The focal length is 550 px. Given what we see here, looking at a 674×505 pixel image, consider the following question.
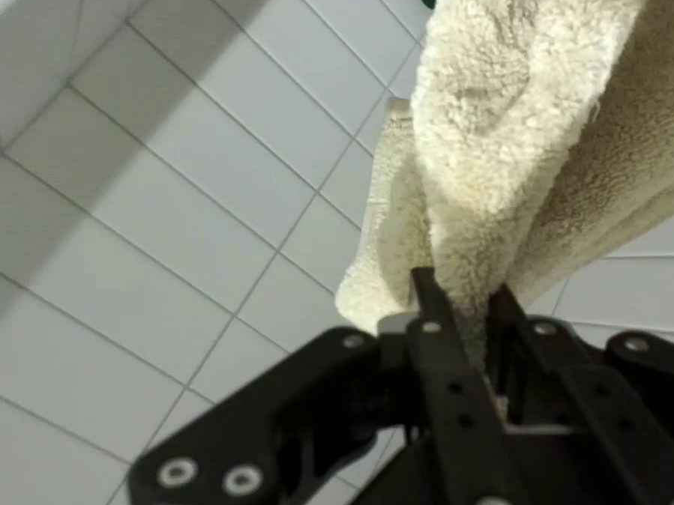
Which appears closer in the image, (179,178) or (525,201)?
(525,201)

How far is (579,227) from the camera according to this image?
14.6 cm

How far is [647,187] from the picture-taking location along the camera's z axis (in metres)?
0.141

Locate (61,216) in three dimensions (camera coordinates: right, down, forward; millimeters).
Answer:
(-215, -28, 440)

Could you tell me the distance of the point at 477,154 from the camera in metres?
0.139

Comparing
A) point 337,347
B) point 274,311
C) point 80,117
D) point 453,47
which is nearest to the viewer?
point 337,347

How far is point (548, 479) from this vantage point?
8.3 centimetres

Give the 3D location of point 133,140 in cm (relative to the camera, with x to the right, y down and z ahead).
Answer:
(-17.0, -9.4, 46.8)

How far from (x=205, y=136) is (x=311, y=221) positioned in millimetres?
128

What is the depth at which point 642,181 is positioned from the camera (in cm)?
14.0

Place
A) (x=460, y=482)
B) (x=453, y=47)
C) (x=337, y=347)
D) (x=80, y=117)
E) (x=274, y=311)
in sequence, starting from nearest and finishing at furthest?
(x=460, y=482) < (x=337, y=347) < (x=453, y=47) < (x=80, y=117) < (x=274, y=311)

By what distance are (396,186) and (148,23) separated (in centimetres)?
39.3

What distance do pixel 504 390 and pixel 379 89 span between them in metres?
0.505

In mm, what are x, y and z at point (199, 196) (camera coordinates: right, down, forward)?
(-121, -50, 494)

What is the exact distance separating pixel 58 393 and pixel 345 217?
29.8cm

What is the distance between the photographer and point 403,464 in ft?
0.289

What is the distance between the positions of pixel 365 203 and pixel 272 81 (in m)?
0.154

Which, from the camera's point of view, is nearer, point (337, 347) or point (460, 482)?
point (460, 482)

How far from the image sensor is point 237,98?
516 mm

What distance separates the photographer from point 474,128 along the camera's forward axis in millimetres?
141

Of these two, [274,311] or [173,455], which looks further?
[274,311]

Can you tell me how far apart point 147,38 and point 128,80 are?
4.1 centimetres

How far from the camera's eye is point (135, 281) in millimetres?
464
